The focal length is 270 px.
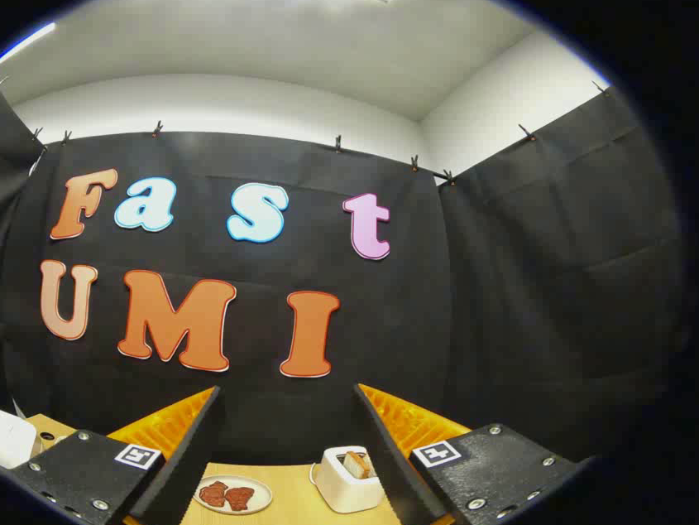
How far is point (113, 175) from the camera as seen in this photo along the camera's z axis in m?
0.636

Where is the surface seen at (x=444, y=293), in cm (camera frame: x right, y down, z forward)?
(39.2, 13.6, 102.7)

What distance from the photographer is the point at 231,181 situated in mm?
811

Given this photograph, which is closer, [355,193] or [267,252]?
[267,252]

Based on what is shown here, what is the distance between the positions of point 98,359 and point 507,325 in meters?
1.363

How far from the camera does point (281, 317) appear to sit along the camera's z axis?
0.755 m

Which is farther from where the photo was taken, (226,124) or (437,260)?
(226,124)

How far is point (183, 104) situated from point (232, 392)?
1.706 m

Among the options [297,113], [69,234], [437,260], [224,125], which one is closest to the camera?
[69,234]

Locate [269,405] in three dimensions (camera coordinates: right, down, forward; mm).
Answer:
(-216, 489, 667)

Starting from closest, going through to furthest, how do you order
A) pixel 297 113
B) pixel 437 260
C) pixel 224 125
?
1. pixel 437 260
2. pixel 224 125
3. pixel 297 113

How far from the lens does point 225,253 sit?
0.740 m

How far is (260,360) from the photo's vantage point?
69.6cm

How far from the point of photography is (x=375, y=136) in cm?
181.1

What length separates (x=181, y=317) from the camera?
63.7 centimetres

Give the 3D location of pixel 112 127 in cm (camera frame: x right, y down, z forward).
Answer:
(-123.9, -91.4, 83.6)

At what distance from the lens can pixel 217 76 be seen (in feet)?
3.994

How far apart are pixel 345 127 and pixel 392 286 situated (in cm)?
139.6

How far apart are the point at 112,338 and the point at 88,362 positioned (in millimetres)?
160

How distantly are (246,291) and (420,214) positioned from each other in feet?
2.571

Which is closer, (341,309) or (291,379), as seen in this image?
(291,379)

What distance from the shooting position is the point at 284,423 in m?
0.667

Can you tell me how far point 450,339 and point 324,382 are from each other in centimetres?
53.3
